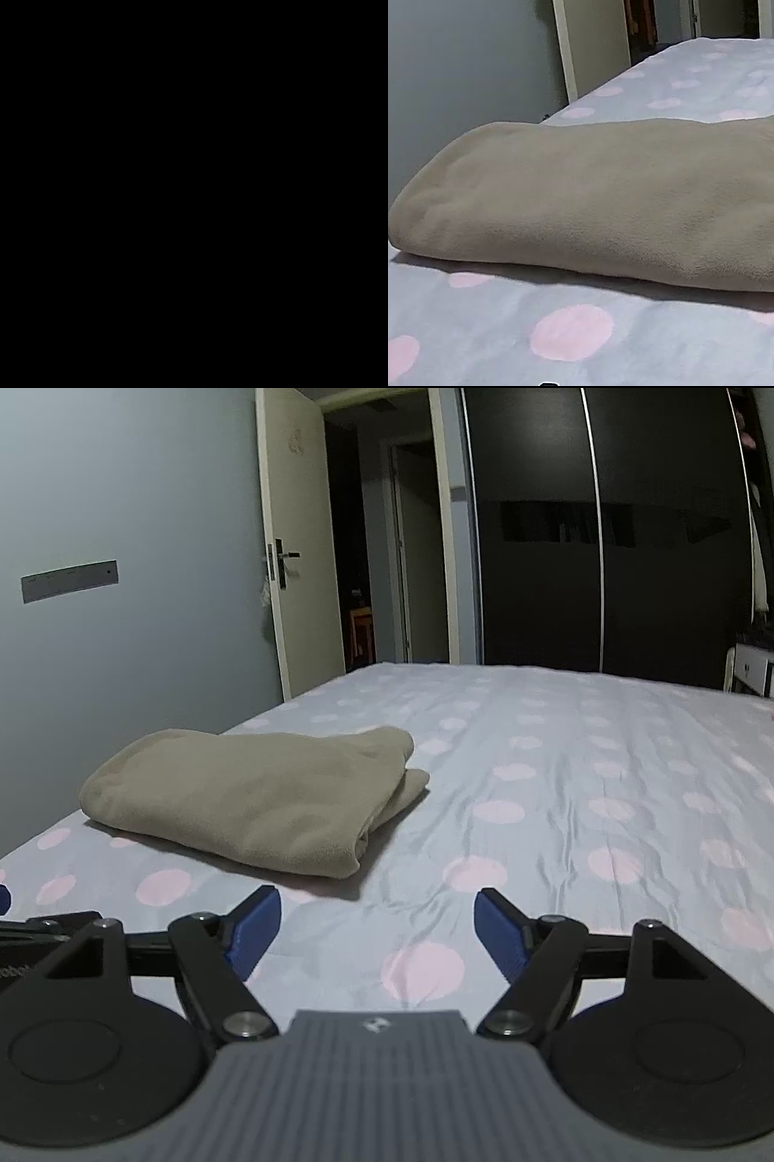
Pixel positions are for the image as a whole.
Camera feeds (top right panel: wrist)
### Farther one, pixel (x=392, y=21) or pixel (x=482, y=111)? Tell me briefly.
Pixel (x=482, y=111) is more distant.

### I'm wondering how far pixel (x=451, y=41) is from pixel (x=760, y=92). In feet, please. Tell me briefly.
~3.8 feet

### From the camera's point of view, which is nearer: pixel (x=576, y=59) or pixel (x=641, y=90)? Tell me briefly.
I'd say pixel (x=641, y=90).

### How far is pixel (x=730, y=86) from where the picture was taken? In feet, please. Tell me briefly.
3.6 feet.

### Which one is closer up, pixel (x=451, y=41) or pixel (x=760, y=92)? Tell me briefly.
Pixel (x=760, y=92), it seems.

